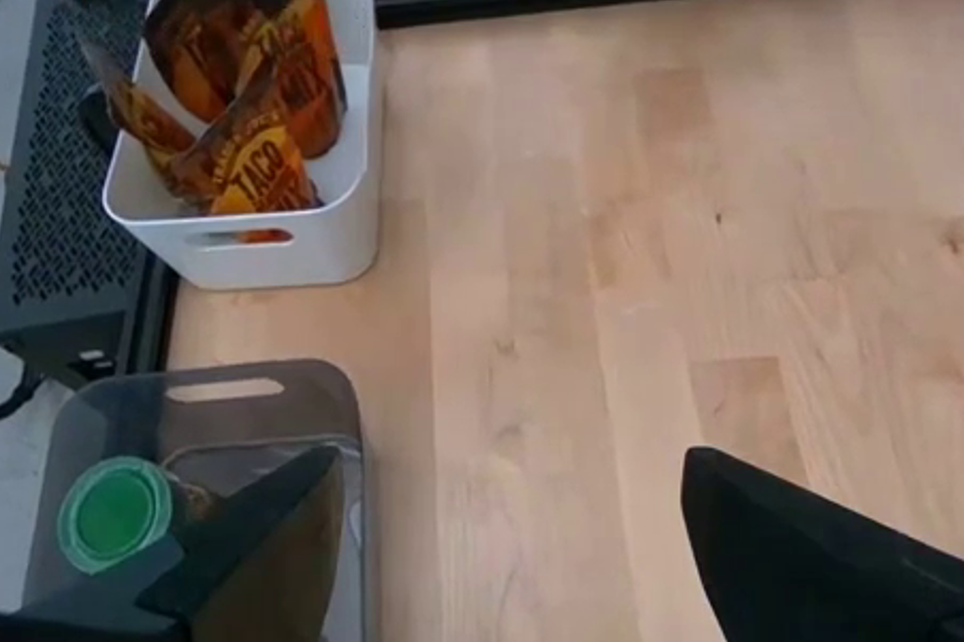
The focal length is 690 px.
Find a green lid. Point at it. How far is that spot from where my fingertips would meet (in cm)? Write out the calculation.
Where the fingertips would meet: at (517, 486), depth ≈ 11.0 cm
Green lid: at (114, 515), depth ≈ 25.5 cm
Ahead = object depth - fingertip depth = 25.5 - 11.0 = 14.5 cm
Right of the fingertips ≈ -13.6 cm
Down from the fingertips ≈ 3.6 cm
Distance = sqrt(ahead^2 + right^2 + down^2) = sqrt(14.5^2 + (-13.6)^2 + 3.6^2) = 20.2 cm
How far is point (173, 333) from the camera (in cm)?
41.5
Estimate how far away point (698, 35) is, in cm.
47.5
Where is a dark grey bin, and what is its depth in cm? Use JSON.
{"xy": [227, 380], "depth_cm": 31.7}
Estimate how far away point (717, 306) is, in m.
0.39
